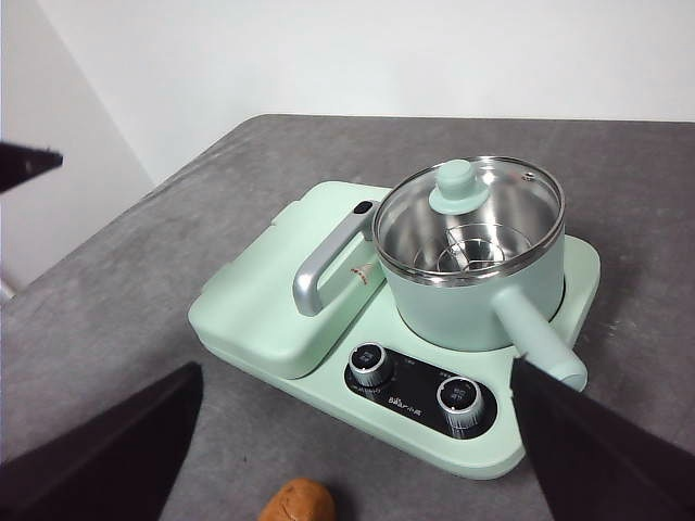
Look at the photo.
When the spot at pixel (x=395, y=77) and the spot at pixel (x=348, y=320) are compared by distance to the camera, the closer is the spot at pixel (x=348, y=320).
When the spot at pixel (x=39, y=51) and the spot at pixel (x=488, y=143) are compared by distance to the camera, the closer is the spot at pixel (x=488, y=143).
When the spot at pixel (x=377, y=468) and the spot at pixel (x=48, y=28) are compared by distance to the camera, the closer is the spot at pixel (x=377, y=468).
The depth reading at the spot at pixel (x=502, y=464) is 342 millimeters.
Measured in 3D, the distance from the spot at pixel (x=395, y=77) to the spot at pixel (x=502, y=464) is 699 millimeters.
